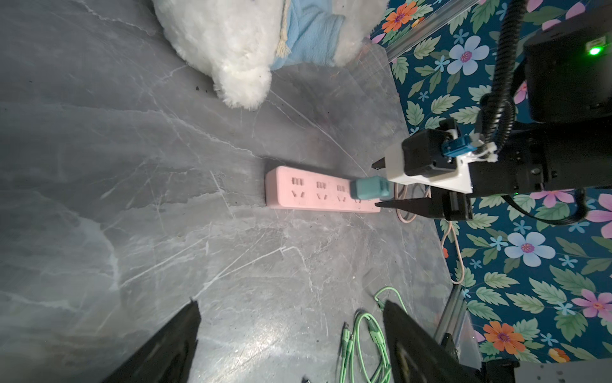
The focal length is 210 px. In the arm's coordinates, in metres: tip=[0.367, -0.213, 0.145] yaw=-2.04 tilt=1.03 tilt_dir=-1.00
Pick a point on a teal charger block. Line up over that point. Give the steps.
Teal charger block: at (368, 189)
Spot straight below the gripper: (199, 297)
Error right in the picture ≈ 0.195 m
Error up in the picture ≈ 0.127 m
Picture right, in the arm's axes = (cos(yaw), sin(yaw)) = (cos(-2.04), sin(-2.04)) = (-0.452, -0.892)
Picture up, in the arm's axes = (-sin(yaw), cos(yaw)) = (0.892, -0.452)
Move = error right × picture right + error up × picture up = 0.195 × (-0.452, -0.892) + 0.127 × (0.892, -0.452) = (0.025, -0.231) m
Target = tip + move = (0.367, -0.213) + (0.025, -0.231) = (0.392, -0.444) m
Distance to move = √(0.025² + (-0.231)²) = 0.232 m
Lined up already (within 0.02 m)? 0.232 ≥ 0.02, so no
